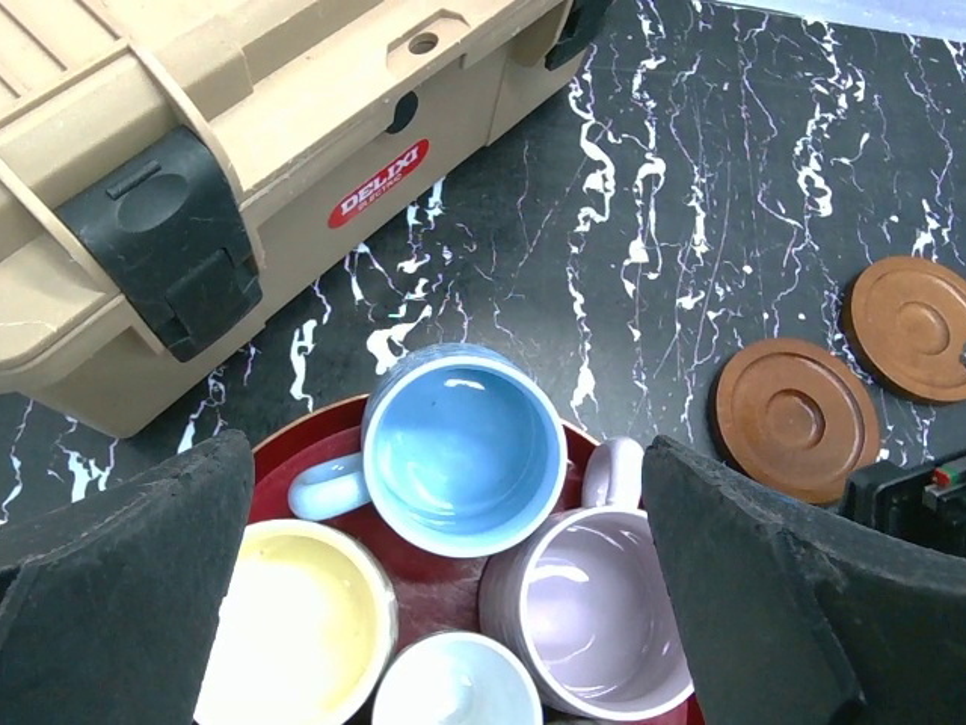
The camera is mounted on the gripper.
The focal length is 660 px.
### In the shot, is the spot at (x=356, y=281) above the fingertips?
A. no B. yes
B

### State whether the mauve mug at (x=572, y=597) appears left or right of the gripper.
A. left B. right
B

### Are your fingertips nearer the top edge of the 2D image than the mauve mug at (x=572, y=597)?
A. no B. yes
B

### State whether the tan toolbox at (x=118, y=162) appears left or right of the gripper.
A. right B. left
B

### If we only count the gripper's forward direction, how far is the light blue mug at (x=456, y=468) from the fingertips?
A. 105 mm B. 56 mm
A

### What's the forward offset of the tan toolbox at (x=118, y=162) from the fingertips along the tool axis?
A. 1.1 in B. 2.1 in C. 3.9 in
C

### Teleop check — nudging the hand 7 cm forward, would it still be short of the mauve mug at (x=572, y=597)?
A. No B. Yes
A

